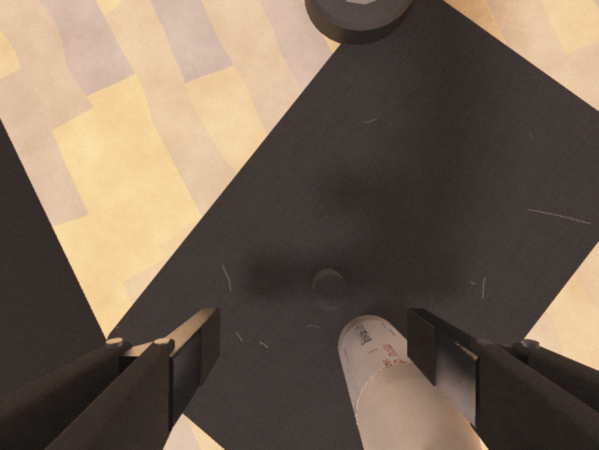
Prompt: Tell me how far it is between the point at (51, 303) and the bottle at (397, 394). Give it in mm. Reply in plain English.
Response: The segment joining the point at (51, 303) and the bottle at (397, 394) has a length of 712 mm.

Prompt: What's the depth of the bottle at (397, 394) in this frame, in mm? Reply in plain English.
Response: Relative to the camera, the bottle at (397, 394) sits at a depth of 123 mm.

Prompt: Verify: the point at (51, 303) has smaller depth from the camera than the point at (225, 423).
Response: no

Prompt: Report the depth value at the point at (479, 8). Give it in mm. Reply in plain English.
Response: Looking through the camera, the point at (479, 8) is about 242 mm away.

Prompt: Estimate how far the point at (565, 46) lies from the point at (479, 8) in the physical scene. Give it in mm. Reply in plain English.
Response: The straight-line distance between the point at (479, 8) and the point at (565, 46) is 76 mm.

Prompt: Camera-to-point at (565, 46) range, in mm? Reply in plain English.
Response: In camera coordinates, the point at (565, 46) has a depth of 238 mm.

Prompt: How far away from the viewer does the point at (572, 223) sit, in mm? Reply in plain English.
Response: From the lens, the point at (572, 223) is about 230 mm away.

